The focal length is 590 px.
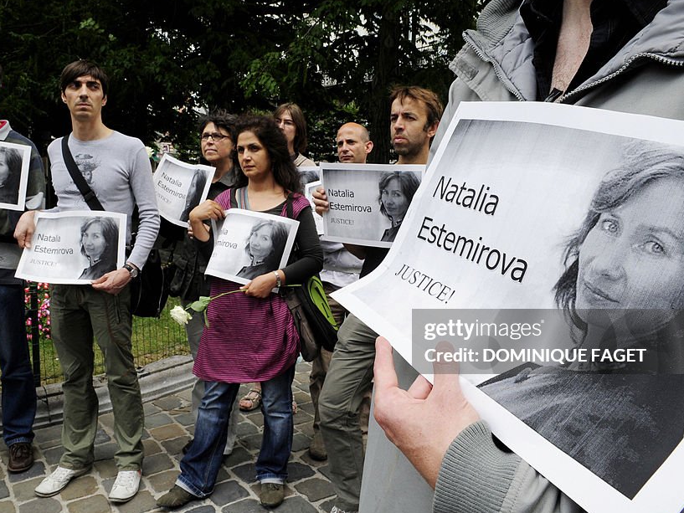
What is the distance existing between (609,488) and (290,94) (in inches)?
396

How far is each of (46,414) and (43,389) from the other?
0.94 ft

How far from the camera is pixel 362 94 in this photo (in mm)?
11374

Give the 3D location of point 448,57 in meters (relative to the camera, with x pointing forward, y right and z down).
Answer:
(11.07, 1.99, -3.74)

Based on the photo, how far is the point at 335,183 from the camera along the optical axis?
3.37 meters

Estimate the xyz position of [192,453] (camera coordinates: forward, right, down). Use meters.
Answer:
(3.71, -0.94, 1.24)

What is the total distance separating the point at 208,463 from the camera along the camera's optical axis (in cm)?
377

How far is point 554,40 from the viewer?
3.62ft

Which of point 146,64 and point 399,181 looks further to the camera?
point 146,64

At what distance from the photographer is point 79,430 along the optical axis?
405 cm

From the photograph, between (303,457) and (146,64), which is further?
(146,64)

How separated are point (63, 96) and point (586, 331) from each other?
3981 mm

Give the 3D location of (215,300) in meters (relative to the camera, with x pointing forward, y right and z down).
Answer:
(3.71, -0.80, 0.28)

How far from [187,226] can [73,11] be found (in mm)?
8448

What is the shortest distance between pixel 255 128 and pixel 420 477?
3.20m

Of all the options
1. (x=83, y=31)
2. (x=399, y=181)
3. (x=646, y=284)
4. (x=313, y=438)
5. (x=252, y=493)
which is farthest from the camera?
(x=83, y=31)

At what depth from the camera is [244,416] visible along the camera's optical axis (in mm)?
5197

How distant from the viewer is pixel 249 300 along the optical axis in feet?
12.0

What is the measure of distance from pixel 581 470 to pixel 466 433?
0.15 m

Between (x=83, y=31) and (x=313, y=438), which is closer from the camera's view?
(x=313, y=438)

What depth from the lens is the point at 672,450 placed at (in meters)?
0.61

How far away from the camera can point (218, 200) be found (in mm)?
3946

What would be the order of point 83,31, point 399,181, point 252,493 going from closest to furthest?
point 399,181 → point 252,493 → point 83,31
